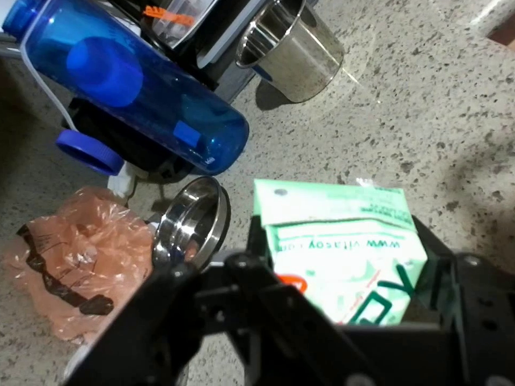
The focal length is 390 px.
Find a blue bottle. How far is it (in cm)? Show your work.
Location: (86, 51)
Edges: (107, 112), (148, 44)
Span in the image = √((148 - 107)² + (112 - 44)²) = 79 px
Real span ≈ 8.4 cm
Depth = focal length · real span / span in the image = 390 · 8.4 / 79 = 41.5 cm
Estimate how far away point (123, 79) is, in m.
0.406
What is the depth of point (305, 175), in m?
0.367
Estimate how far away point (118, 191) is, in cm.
74.1
